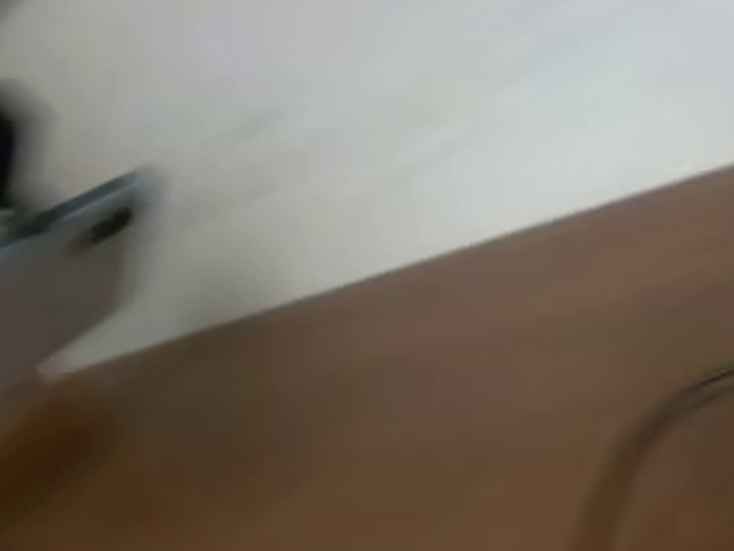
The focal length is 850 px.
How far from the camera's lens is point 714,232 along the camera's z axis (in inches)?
20.73

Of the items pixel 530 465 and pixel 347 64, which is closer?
pixel 530 465

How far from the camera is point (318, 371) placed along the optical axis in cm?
67.6

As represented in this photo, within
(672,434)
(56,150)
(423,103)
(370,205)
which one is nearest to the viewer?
(672,434)

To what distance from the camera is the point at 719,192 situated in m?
0.57

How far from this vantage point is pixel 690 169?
0.61 m

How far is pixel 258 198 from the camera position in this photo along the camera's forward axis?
2.673 feet

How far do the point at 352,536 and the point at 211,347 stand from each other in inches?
17.98

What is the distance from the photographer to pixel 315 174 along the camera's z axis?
0.77m

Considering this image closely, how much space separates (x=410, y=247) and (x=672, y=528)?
0.46m

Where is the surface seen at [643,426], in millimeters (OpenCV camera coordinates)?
(134, 73, 398)

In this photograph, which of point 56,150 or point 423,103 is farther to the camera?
point 56,150

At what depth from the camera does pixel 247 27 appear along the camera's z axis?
2.359 ft

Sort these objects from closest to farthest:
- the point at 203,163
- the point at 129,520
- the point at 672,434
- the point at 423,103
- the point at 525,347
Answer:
the point at 672,434
the point at 525,347
the point at 129,520
the point at 423,103
the point at 203,163

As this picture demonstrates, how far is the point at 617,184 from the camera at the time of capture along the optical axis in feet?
2.10

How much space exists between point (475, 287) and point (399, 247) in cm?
13.3

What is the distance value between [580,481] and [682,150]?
12.38 inches

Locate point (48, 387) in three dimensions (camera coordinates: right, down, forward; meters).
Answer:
(-0.388, 0.139, 1.085)

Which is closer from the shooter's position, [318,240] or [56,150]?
[318,240]

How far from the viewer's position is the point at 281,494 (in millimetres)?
534

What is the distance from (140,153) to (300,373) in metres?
0.30

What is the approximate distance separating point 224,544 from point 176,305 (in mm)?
464

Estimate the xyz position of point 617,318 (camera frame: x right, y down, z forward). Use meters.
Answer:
(0.151, 0.026, 0.498)
